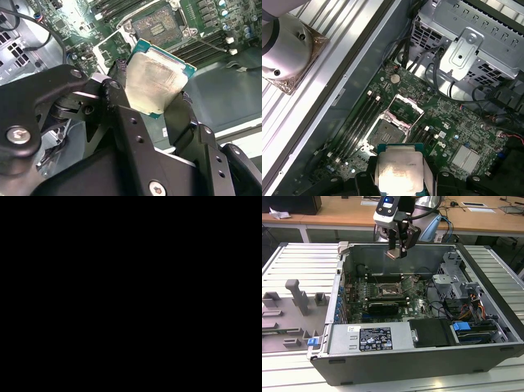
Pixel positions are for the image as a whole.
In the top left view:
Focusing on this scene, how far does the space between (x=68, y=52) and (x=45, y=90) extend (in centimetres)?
26.6

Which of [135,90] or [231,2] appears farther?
[231,2]

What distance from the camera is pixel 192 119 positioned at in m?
0.127

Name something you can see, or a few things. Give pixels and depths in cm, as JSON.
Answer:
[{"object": "pale square cpu", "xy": [155, 82], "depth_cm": 14.5}]

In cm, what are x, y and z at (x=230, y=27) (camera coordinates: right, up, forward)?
(14.4, 10.3, 30.1)

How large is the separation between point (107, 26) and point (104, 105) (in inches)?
9.16

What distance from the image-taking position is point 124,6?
29.0 centimetres

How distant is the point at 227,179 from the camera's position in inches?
3.25

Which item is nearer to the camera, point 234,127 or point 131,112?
point 131,112

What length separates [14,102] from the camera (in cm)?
7.1

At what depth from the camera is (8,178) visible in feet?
0.191

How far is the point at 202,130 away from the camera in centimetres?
11.6

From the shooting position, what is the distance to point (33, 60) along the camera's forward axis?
13.89 inches

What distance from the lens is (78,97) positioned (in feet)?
0.340

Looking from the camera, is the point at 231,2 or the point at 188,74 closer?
the point at 188,74

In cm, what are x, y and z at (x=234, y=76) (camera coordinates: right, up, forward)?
(14.6, 3.1, 29.7)

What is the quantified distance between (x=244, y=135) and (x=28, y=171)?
219 mm

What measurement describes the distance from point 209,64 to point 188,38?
0.059 metres
